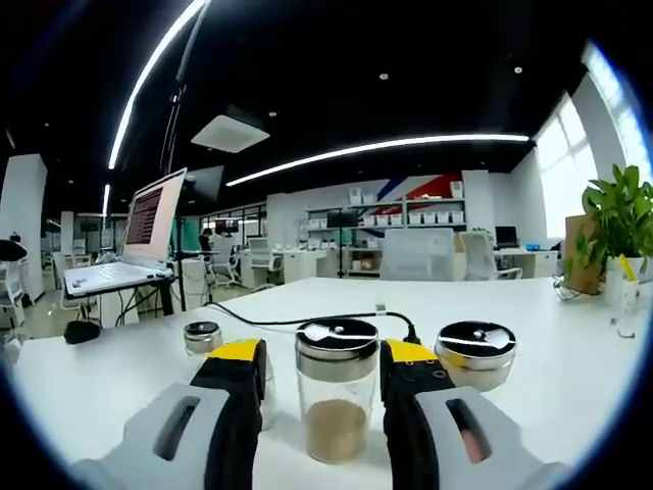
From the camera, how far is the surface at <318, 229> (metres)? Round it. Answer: 5.4
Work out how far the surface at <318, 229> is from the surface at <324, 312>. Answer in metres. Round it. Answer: 4.9
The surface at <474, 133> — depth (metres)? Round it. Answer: 2.5
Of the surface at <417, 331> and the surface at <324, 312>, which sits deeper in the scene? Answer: surface at <324, 312>
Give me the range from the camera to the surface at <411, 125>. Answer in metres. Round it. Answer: 2.9
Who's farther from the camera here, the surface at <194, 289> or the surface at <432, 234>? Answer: surface at <194, 289>
